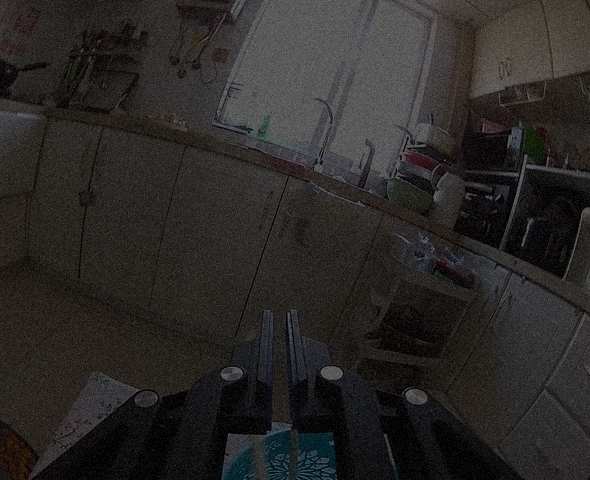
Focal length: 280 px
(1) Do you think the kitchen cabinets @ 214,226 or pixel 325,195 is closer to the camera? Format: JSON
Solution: {"result": "pixel 325,195"}
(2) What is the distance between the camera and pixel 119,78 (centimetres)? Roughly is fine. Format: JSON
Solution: {"result_cm": 112}
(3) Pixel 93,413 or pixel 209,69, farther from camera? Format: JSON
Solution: {"result": "pixel 209,69"}
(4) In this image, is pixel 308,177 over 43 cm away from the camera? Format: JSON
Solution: {"result": true}
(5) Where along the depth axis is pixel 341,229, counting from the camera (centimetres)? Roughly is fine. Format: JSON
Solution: {"result_cm": 84}
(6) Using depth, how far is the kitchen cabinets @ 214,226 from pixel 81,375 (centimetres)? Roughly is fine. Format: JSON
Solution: {"result_cm": 70}
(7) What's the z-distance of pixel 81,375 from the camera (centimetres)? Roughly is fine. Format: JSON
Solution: {"result_cm": 60}
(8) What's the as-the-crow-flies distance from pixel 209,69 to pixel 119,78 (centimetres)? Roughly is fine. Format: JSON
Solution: {"result_cm": 53}
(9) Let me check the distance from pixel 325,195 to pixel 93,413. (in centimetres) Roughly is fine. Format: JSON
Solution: {"result_cm": 75}
